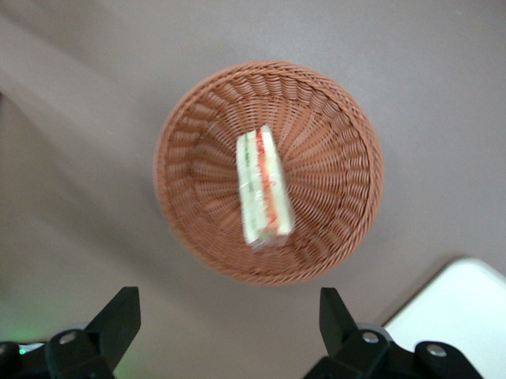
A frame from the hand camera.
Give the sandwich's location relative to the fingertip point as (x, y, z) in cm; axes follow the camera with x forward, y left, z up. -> (19.1, -2.1, 5.9)
